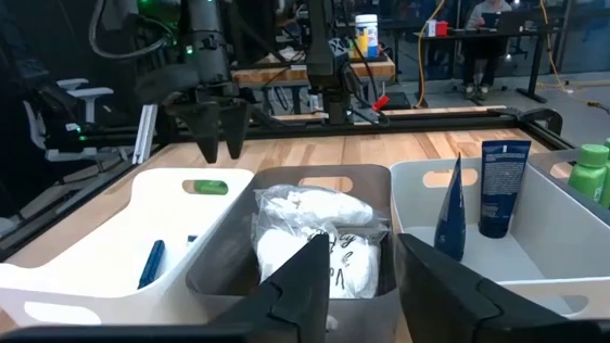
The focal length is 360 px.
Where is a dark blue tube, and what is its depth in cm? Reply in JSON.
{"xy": [505, 153], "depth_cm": 33.8}
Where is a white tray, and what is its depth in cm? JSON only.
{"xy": [562, 261], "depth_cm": 29.4}
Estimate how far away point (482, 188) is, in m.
0.356
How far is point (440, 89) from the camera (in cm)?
416.5
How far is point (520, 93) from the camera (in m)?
4.081
